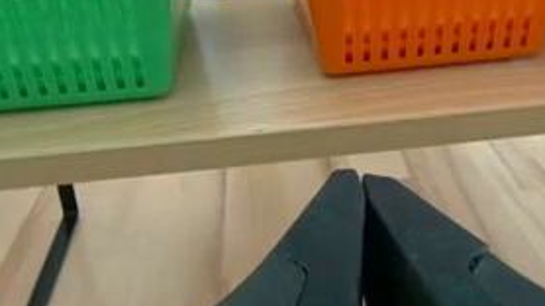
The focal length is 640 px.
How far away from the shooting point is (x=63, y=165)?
0.217 meters

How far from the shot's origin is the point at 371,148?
225 millimetres

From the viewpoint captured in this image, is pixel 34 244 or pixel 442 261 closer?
pixel 442 261

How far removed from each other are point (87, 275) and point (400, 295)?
335mm

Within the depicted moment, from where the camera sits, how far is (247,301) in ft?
0.212

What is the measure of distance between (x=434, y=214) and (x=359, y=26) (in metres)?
0.161

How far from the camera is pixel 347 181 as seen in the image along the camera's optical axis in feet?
0.331

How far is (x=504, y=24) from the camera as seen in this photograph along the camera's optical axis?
0.793ft

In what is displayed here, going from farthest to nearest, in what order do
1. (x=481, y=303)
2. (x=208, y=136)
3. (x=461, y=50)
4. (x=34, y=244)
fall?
(x=34, y=244), (x=461, y=50), (x=208, y=136), (x=481, y=303)

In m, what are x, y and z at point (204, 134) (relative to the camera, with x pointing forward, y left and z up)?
(0.219, 0.023, 0.007)

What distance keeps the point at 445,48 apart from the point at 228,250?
0.673 feet

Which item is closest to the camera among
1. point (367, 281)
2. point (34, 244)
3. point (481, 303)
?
point (481, 303)

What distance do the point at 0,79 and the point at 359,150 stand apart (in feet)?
0.437

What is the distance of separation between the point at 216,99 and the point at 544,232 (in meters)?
0.249

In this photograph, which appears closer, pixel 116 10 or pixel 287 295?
pixel 287 295

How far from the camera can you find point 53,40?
226 millimetres

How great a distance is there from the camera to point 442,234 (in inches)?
3.14

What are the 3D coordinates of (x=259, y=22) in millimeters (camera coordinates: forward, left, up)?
(329, 6, 69)

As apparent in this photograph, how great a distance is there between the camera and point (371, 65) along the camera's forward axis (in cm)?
24.9

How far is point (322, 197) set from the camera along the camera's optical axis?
9.4cm

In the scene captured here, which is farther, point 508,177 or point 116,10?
point 508,177

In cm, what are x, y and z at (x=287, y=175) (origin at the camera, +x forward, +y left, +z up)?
(47.1, -1.2, -1.5)

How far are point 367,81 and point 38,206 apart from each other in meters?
0.295
